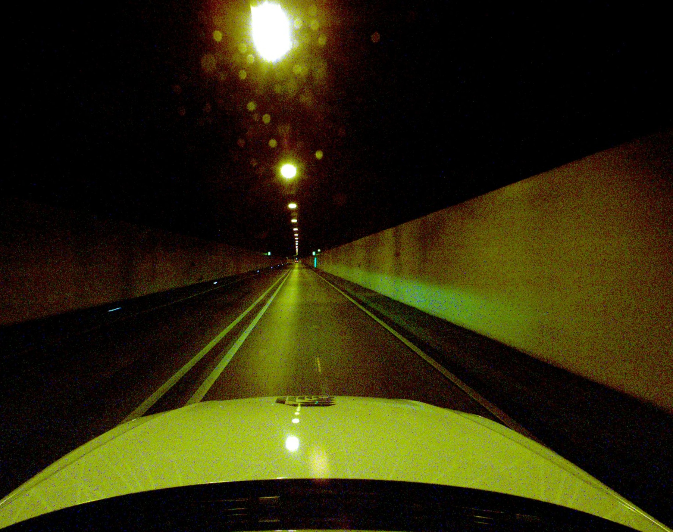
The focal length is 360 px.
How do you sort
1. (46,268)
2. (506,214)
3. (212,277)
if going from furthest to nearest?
(212,277), (46,268), (506,214)

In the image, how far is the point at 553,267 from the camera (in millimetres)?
5188

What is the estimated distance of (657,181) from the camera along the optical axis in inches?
148

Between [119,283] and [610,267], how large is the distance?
41.6 ft

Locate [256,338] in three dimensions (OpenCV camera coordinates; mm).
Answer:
(-1606, 1404, 7072)

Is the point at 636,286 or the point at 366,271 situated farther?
the point at 366,271

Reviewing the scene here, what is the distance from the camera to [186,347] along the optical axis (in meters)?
6.26

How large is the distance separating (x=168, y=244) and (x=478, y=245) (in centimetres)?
1378

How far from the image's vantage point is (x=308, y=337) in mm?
7144

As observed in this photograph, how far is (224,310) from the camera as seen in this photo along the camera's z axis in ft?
36.4

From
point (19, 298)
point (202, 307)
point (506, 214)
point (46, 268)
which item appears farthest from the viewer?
point (202, 307)

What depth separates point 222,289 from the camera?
18614mm

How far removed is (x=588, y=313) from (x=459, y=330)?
115 inches

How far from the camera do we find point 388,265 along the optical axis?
46.9 feet

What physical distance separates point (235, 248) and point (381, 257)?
21.5m

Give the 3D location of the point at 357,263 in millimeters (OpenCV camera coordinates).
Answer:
(1123, -189, 21847)

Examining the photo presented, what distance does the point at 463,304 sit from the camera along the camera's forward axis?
25.8ft

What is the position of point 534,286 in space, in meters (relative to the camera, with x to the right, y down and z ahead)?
(2.81, 0.28, 5.54)

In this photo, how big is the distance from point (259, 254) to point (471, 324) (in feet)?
162

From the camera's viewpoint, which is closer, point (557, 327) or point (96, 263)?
point (557, 327)

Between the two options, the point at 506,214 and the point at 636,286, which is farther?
the point at 506,214

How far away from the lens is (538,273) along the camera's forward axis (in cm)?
549

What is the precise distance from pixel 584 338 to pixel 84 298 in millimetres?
11151
